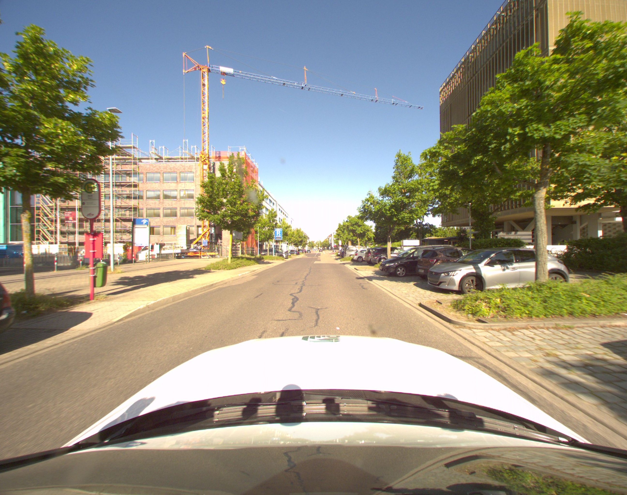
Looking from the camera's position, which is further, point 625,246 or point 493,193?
point 493,193

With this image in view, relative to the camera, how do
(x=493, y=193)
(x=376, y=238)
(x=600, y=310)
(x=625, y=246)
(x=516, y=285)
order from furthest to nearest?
(x=376, y=238) → (x=493, y=193) → (x=625, y=246) → (x=516, y=285) → (x=600, y=310)

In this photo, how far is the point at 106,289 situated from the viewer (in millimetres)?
8157

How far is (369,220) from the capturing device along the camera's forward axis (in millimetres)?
18295

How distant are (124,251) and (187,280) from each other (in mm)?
28614

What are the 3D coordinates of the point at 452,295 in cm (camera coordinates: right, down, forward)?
(415, 151, 723)

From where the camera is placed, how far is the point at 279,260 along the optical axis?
31.5 metres

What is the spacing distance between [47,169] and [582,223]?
44.1m

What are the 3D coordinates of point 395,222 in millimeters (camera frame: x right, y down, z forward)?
(5549, -1648, 16874)

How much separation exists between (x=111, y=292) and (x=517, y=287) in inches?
461

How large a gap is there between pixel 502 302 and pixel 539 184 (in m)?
2.91

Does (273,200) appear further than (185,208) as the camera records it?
Yes

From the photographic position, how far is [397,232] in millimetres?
50125

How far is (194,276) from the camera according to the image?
12530 mm

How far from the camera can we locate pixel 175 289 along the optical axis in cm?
826

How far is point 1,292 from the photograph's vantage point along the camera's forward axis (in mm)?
3636

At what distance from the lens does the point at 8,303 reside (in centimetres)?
364

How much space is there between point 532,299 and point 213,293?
890 cm

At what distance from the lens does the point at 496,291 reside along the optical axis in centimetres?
543

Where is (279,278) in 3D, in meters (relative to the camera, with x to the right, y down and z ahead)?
(-1.97, 1.65, 12.08)

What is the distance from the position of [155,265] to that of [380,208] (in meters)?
17.9

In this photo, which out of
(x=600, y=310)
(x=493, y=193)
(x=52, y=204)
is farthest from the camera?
(x=52, y=204)

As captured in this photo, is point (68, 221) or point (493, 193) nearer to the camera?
point (493, 193)
